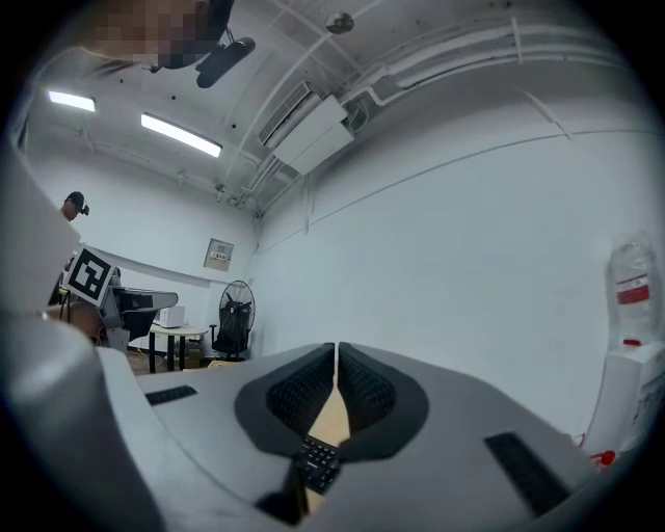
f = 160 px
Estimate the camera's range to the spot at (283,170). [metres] about 2.130 m
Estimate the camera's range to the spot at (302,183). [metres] about 2.211 m
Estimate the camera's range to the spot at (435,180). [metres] about 0.891 m
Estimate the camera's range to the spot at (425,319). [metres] about 0.770 m
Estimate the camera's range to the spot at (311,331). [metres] about 1.340 m
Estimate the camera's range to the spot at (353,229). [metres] about 1.302 m
